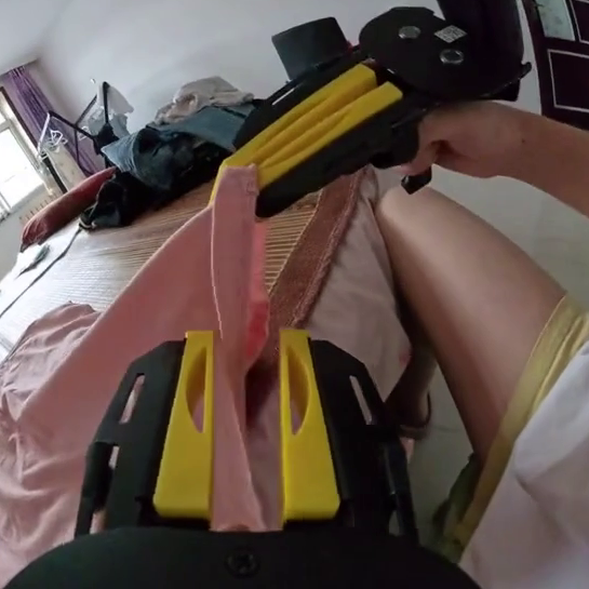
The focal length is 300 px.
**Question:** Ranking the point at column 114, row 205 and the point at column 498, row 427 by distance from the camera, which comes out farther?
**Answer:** the point at column 114, row 205

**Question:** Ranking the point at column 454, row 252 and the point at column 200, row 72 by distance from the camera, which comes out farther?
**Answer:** the point at column 200, row 72

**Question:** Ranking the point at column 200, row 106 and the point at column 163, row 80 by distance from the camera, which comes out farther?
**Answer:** the point at column 163, row 80

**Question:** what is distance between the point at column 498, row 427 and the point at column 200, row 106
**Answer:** 52.5 in

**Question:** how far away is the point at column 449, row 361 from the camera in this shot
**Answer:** 17.4 in

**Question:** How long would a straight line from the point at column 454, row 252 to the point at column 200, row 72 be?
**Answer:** 168.2 in

